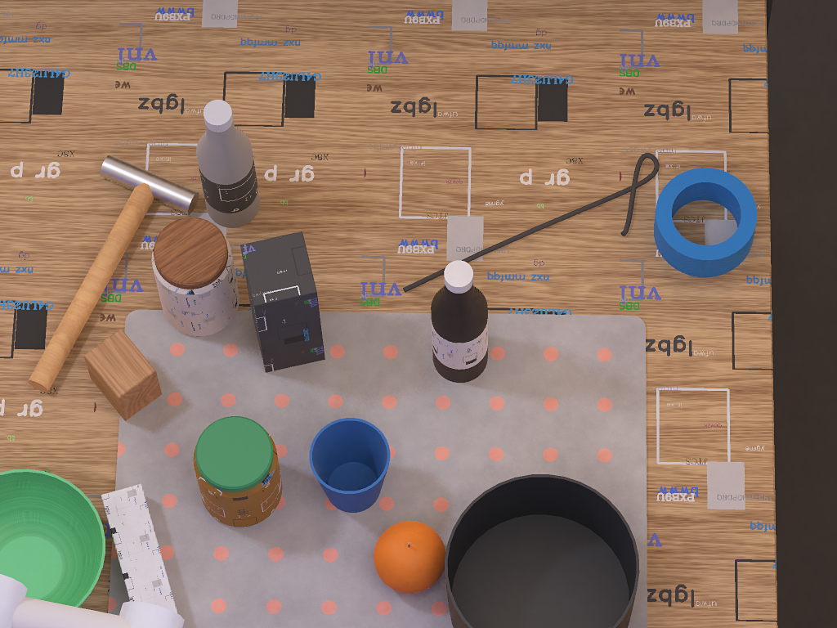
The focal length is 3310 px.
Point (690, 245) has a depth from the camera of 12ft.
From the viewpoint of this photo, the bottle at (459, 325) is 11ft away.
Measured from the camera, point (727, 152) is 12ft away.
